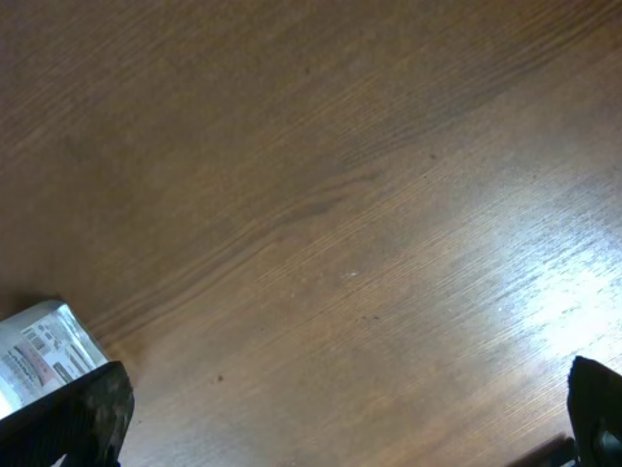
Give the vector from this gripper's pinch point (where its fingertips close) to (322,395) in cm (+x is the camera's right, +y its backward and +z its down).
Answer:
(0.6, -29.2, 11.4)

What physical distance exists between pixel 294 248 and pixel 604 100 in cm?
28.1

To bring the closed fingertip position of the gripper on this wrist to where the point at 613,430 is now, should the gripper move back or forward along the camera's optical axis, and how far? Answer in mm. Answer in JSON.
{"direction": "back", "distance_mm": 25}

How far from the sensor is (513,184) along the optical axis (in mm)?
342

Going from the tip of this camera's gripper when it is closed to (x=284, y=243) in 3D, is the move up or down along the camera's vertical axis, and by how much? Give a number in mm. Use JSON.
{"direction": "up", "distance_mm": 26}

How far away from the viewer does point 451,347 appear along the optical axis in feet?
1.227

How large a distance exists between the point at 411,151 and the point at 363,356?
0.185 meters

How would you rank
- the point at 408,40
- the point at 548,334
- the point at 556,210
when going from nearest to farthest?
the point at 408,40
the point at 556,210
the point at 548,334

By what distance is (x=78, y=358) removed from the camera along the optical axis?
0.344 m

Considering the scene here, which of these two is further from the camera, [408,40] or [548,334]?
[548,334]

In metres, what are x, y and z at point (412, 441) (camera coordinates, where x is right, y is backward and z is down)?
(0.098, -0.395, 0.199)

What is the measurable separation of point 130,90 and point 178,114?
0.134 ft

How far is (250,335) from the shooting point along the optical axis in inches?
14.81

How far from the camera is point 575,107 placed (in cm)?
32.7

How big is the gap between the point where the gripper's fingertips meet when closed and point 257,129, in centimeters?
27.5

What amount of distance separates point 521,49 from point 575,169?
0.108 meters

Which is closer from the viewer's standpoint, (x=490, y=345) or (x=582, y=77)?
(x=582, y=77)

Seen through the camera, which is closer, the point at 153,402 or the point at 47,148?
the point at 47,148

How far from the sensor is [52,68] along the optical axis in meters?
0.334

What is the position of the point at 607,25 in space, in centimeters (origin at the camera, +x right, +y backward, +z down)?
(23.3, -31.4, -16.4)

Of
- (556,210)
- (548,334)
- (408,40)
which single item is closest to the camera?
(408,40)

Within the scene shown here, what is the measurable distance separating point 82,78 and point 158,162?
3.34 inches

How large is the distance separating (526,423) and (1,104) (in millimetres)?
533

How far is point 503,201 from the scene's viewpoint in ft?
1.132

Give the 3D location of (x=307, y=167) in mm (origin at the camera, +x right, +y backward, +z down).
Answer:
(-2, -344, -53)

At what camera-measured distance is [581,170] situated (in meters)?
0.338

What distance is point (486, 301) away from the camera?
1.194 ft
